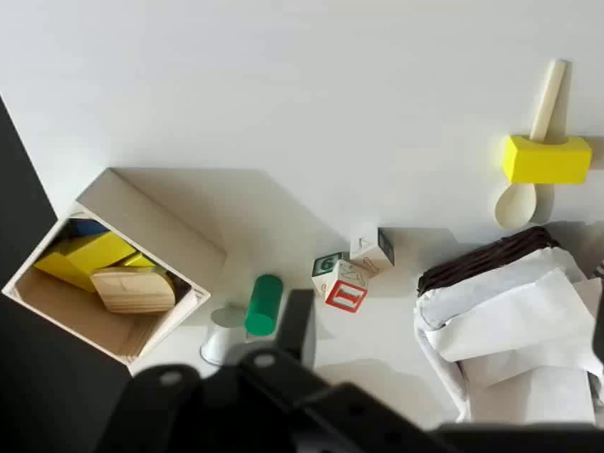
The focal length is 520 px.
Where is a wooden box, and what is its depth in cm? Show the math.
Position in the image: (154, 235)
Opposite edges: (74, 335), (167, 211)
Apparent size = √((167 - 74)² + (335 - 211)²) = 155 px
Real size ≈ 14.4 cm
Distance = focal length × real size / apparent size = 520 × 14.4 / 155 = 48.3 cm
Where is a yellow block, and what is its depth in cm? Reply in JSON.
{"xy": [548, 160], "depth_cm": 41.8}
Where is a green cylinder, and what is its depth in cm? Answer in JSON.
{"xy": [263, 304], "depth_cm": 50.1}
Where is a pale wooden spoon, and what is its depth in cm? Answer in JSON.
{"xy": [548, 100], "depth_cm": 41.3}
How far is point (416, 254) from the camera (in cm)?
50.1
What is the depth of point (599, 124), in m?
0.426
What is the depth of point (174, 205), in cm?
47.9
